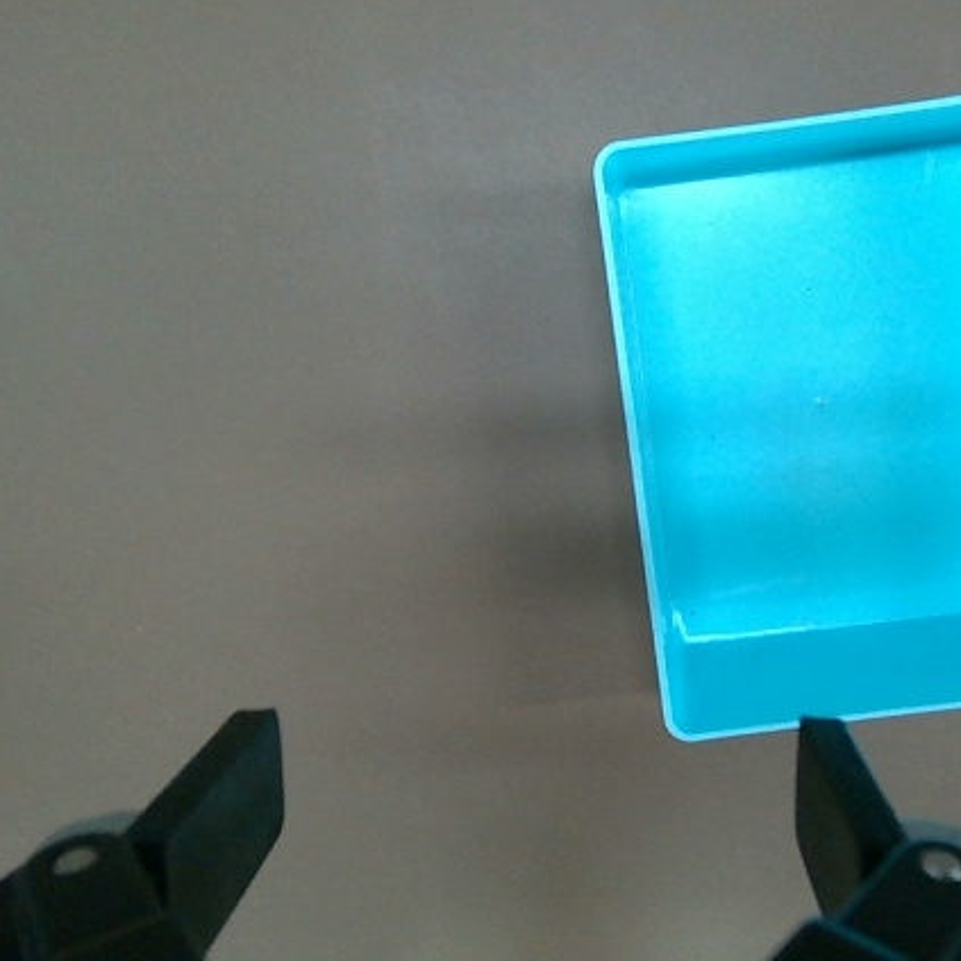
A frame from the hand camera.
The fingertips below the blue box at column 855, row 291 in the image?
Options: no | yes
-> yes
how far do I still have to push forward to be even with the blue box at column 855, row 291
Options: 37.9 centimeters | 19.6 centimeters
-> 37.9 centimeters
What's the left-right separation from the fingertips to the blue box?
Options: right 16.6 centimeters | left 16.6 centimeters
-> right 16.6 centimeters
